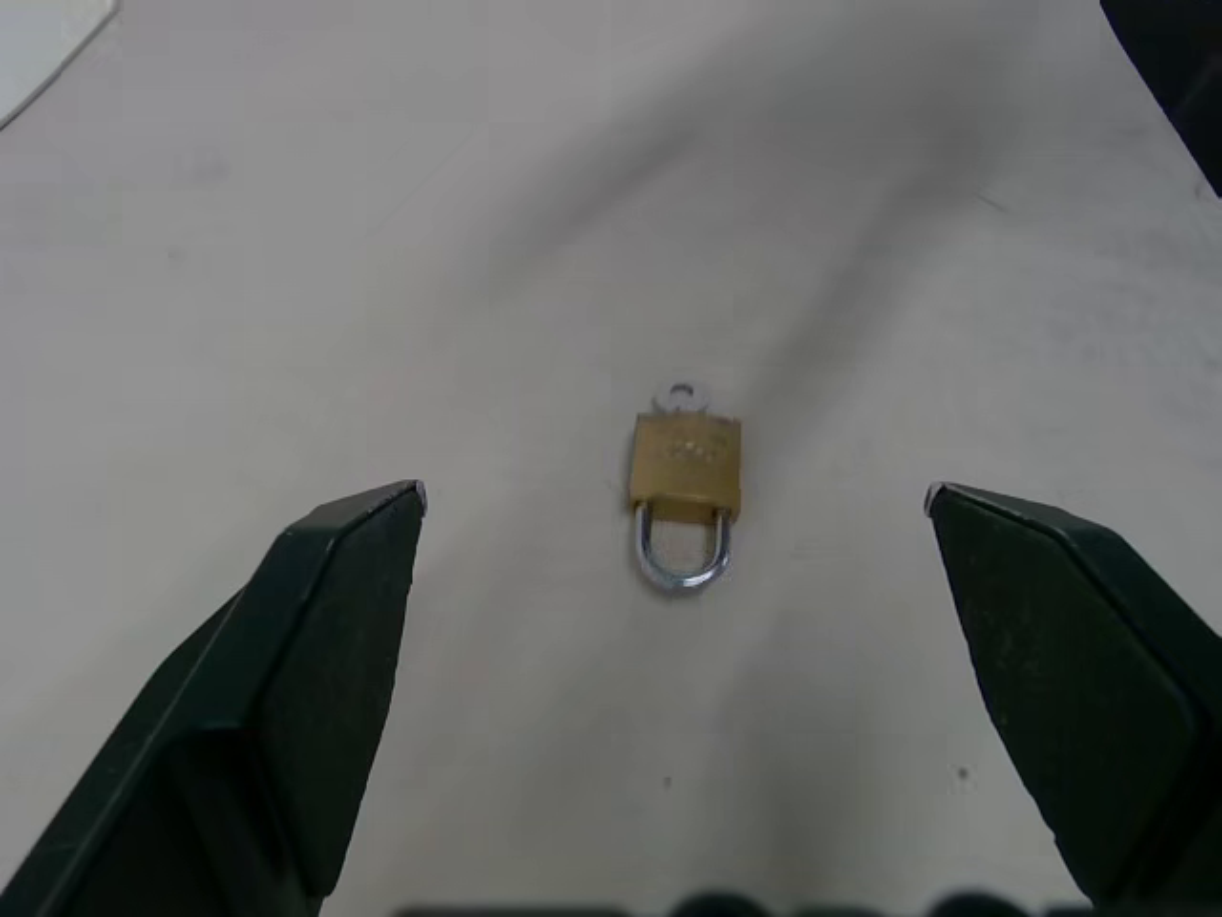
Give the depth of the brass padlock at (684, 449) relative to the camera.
The brass padlock at (684, 449) sits about 15.9 centimetres away.
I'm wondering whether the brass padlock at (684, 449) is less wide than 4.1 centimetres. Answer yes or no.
Yes
